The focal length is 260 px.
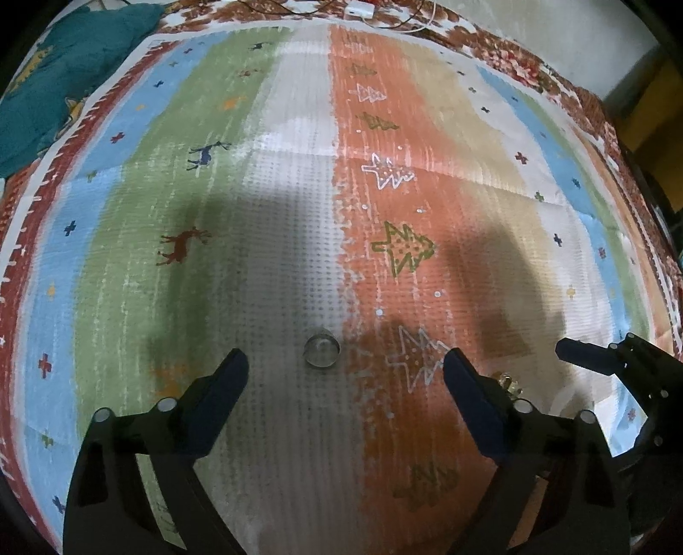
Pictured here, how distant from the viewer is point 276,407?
118mm

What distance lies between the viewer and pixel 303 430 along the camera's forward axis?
0.381 feet

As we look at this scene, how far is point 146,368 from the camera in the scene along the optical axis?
0.109 meters

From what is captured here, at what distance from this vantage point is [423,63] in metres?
0.305

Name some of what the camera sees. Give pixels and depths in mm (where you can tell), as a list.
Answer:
- teal cushion (55,77)
- striped cloth (299,204): 163 mm
- silver ring (321,350)

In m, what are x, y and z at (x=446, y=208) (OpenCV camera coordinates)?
(0.078, -0.058, 0.188)

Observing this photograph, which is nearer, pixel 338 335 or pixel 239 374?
pixel 239 374

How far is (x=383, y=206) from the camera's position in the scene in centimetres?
17.6

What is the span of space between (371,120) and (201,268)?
0.642 feet

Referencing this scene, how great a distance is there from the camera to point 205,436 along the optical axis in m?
0.062

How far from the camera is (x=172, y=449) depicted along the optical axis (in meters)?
0.045

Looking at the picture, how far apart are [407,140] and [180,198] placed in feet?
0.636

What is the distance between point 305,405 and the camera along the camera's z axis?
12.1 cm

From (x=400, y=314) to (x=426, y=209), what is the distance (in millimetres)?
84

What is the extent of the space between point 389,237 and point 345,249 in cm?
3.2

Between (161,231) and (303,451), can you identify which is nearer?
(303,451)

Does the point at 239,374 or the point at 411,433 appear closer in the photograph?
the point at 239,374

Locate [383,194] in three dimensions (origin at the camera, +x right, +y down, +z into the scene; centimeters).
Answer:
(2.7, -6.3, 18.0)
